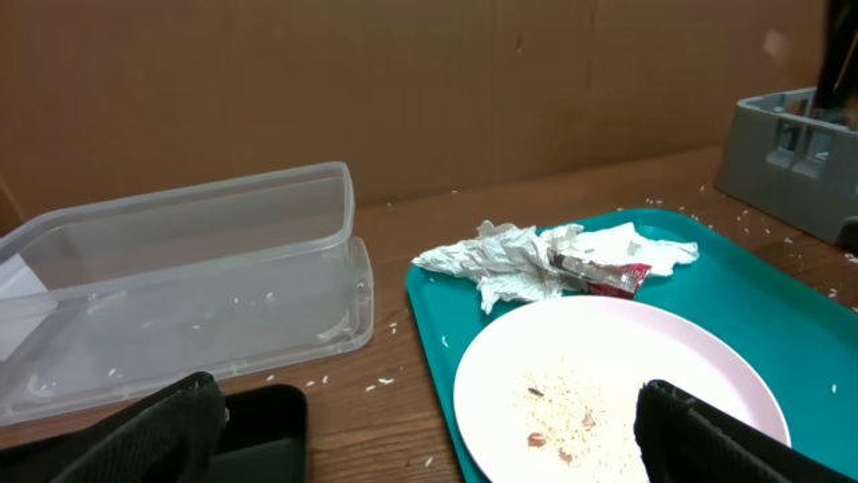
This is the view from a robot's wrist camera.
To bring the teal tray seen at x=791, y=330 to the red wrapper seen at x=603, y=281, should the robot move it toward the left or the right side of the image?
left
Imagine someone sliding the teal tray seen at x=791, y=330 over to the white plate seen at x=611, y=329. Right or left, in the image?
left
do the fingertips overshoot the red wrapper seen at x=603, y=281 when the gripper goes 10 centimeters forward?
no
